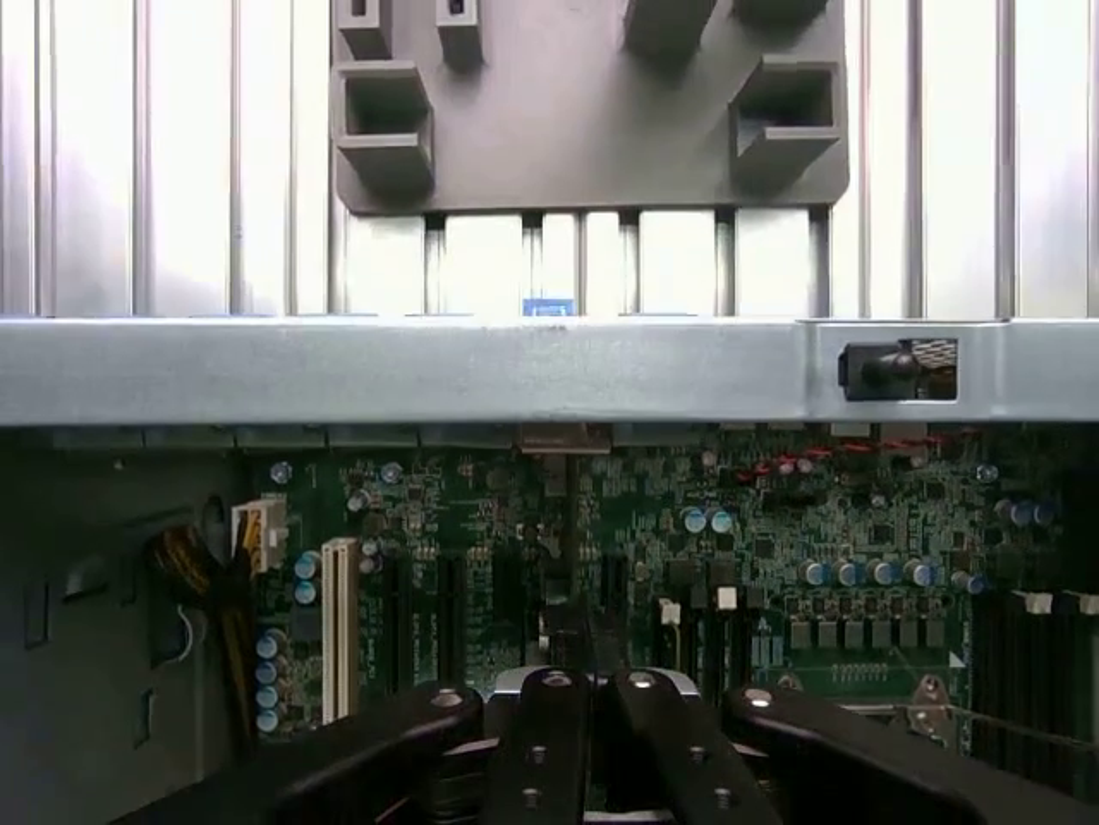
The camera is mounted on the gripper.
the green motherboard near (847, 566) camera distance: 25.2 cm
